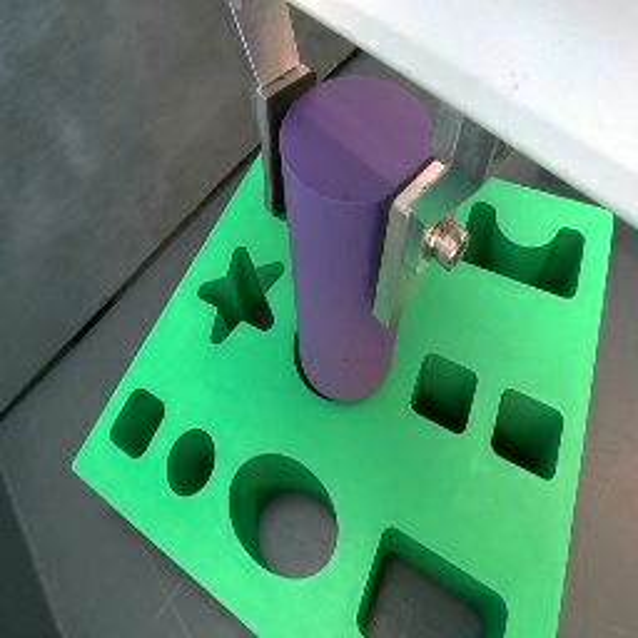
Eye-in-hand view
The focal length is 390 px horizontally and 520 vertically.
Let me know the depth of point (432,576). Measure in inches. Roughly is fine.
Approximately 8 in.
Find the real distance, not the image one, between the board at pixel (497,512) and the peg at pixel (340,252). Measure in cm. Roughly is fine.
Approximately 11 cm.
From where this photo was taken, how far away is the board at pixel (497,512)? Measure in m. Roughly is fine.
Approximately 0.17 m.
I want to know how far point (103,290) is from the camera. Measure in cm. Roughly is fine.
Approximately 32 cm.
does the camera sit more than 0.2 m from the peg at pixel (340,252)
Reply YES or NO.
NO.
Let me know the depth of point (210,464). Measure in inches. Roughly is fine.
Approximately 9 in.
